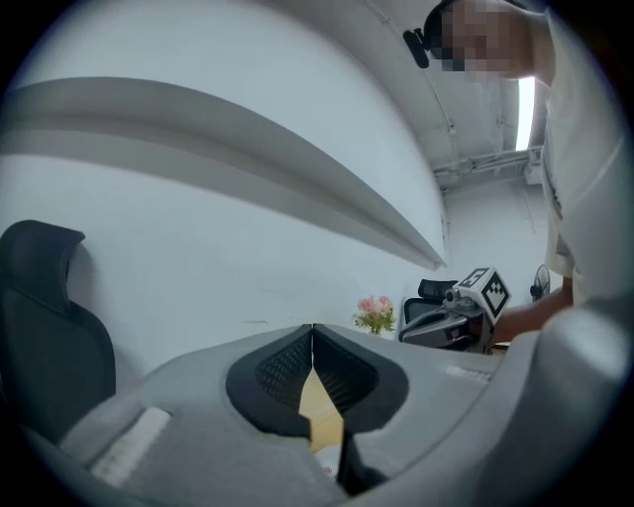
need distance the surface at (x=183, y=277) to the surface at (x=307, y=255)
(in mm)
Somewhere around 381 mm.
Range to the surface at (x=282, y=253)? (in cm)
The surface at (x=282, y=253) sits about 47 cm away.
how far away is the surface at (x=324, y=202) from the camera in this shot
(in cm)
Depth: 59 cm.
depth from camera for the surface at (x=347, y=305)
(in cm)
65 cm or so.
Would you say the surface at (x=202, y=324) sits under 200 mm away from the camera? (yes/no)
no
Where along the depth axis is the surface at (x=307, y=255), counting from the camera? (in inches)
21 in.
